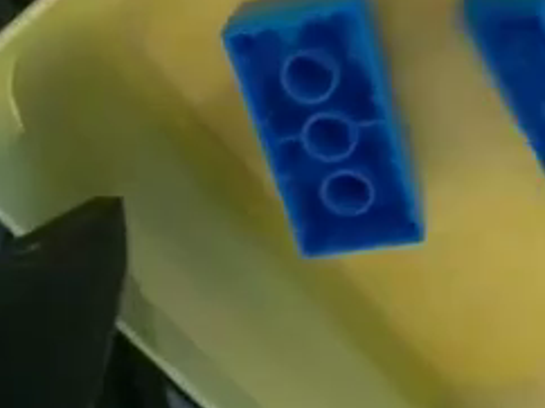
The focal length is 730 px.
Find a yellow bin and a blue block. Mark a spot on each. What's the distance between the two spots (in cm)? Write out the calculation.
Yellow bin: at (422, 375), depth ≈ 24.1 cm
Blue block: at (300, 41), depth ≈ 15.7 cm
Offset across the image ≈ 11.1 cm
Depth offset = 24.1 − 15.7 = 8.4 cm
Total distance = √(offset across the image² + depth offset²) = √(11.1² + 8.4²) = 13.9 cm
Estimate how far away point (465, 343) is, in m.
0.238
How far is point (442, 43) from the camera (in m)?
0.188
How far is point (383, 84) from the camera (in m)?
0.161
